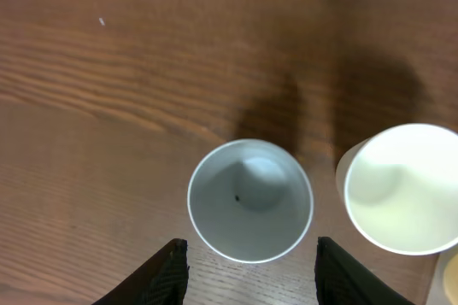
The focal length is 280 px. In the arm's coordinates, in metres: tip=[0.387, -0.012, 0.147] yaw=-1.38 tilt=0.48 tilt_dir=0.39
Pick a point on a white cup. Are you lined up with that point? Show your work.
White cup: at (412, 173)
Where the gripper would land: (261, 193)
Error right in the image ≈ 0.123 m
Error up in the image ≈ 0.021 m
Image right, in the arm's axes = (cos(yaw), sin(yaw)) = (cos(-1.38), sin(-1.38)) = (0.190, -0.982)
Image up, in the arm's axes = (-sin(yaw), cos(yaw)) = (0.982, 0.190)
Move = error right × image right + error up × image up = 0.123 × (0.190, -0.982) + 0.021 × (0.982, 0.190) = (0.044, -0.117) m
Goal = tip + move = (0.387, -0.012) + (0.044, -0.117) = (0.431, -0.129) m
Length of the move = √(0.044² + (-0.117)²) = 0.125 m
Lined up (within 0.02 m)? 0.125 ≥ 0.02, so no
